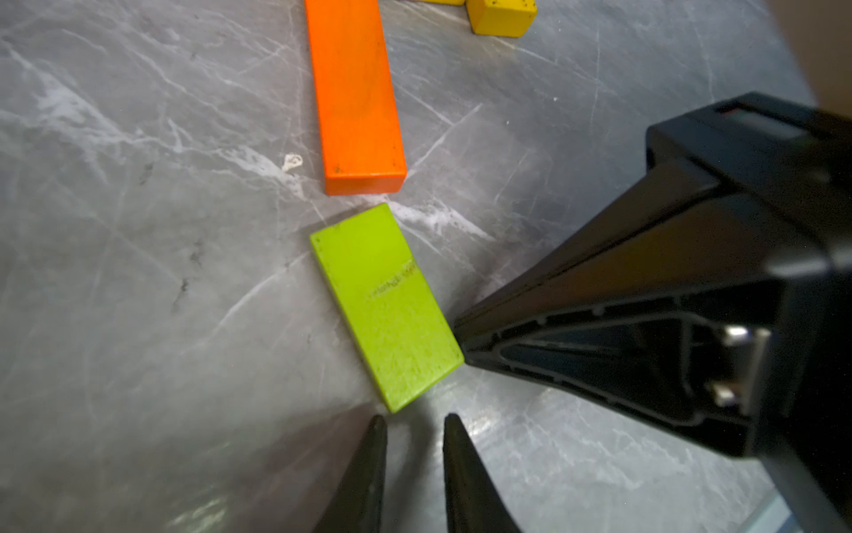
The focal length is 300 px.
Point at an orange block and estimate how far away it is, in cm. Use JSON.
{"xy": [355, 93], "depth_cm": 11.0}
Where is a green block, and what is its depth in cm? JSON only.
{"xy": [387, 304], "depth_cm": 9.8}
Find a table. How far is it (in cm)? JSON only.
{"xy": [139, 324], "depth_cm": 8.9}
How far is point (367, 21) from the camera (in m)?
0.118
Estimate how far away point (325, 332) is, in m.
0.102
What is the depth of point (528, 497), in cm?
10.8
